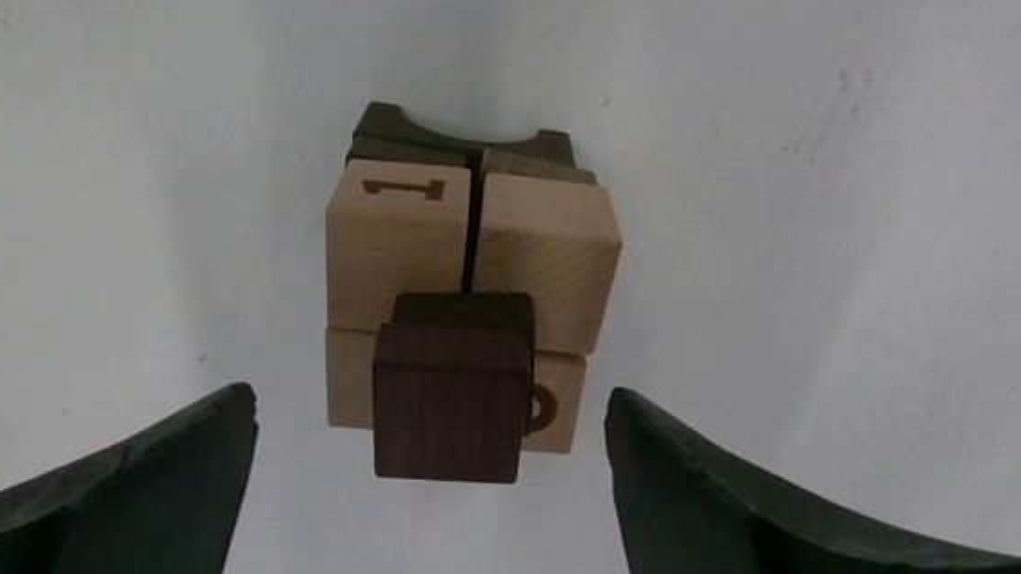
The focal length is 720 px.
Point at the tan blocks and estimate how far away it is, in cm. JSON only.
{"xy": [547, 251], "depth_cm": 15.1}
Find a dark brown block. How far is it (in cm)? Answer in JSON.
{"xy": [449, 389], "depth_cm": 13.7}
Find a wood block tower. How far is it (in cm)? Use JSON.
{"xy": [467, 267], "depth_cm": 15.8}
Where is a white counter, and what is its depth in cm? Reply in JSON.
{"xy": [79, 97], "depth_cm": 21.4}
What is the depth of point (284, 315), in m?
0.252
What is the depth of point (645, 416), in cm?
12.1
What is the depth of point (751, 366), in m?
0.252
